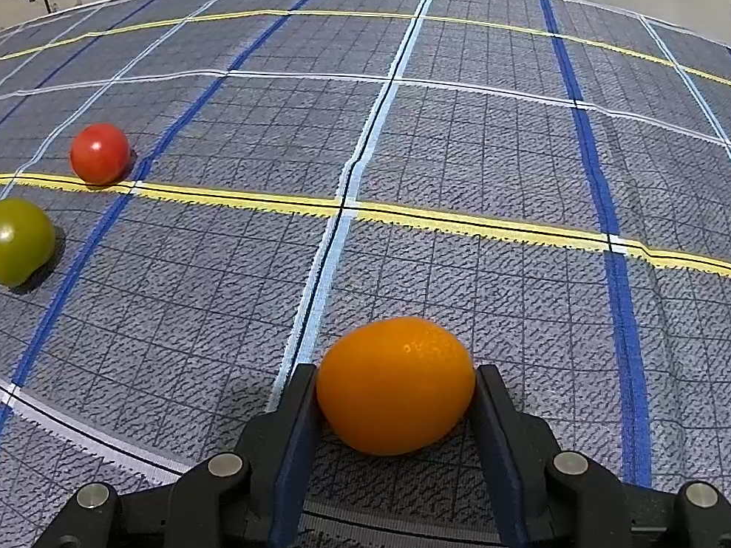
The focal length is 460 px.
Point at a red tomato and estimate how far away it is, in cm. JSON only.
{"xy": [100, 153], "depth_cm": 17.3}
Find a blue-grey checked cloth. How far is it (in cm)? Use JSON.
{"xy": [546, 145], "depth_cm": 20.2}
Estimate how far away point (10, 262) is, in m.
0.13
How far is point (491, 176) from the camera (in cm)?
18.6
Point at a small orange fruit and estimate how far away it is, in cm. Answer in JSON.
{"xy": [396, 396], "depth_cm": 9.8}
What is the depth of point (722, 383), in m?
0.12
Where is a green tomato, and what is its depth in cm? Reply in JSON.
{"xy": [15, 241], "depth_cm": 13.3}
